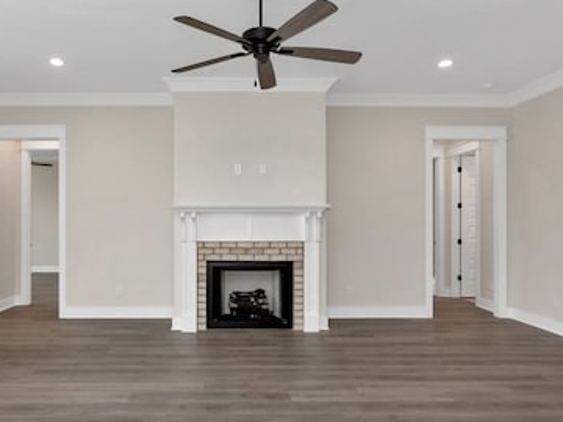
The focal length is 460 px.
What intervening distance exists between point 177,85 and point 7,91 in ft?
7.11

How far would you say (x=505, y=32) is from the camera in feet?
13.2

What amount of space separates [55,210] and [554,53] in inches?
392

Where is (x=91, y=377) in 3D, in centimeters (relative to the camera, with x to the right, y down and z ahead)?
(-147, 129, 342)

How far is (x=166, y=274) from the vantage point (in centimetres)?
551

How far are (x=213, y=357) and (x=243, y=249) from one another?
1440mm

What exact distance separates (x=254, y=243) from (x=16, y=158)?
3.78m

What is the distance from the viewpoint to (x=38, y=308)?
5.98 meters

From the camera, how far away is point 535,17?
3.78 m

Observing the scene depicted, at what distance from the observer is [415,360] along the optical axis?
416 cm

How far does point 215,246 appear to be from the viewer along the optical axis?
5.14 meters

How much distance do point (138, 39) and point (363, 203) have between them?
3.32 m

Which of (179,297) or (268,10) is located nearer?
(268,10)

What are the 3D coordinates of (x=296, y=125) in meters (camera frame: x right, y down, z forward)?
(0.14, -0.95, 5.19)

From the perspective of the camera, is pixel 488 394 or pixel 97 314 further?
pixel 97 314

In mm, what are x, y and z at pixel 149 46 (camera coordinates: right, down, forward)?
(-1178, -1457, 3959)

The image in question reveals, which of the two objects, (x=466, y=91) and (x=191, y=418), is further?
(x=466, y=91)

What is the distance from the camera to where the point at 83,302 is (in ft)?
17.7

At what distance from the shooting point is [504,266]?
611 cm

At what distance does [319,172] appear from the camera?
522 centimetres

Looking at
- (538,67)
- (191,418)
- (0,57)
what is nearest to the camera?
(191,418)

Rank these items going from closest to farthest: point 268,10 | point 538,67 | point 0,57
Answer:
point 268,10
point 0,57
point 538,67

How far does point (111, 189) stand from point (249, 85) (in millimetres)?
2098
